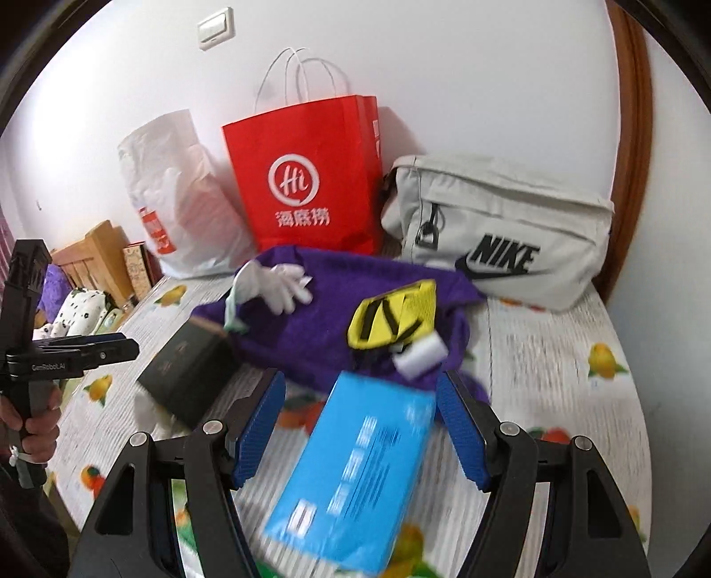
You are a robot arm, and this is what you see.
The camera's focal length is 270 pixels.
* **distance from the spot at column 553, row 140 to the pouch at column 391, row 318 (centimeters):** 44
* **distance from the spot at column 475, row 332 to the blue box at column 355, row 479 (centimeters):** 24
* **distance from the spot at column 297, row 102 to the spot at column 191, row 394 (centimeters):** 49
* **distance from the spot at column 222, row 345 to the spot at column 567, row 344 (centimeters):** 44
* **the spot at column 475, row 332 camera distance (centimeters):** 33
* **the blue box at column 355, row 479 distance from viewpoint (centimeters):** 16
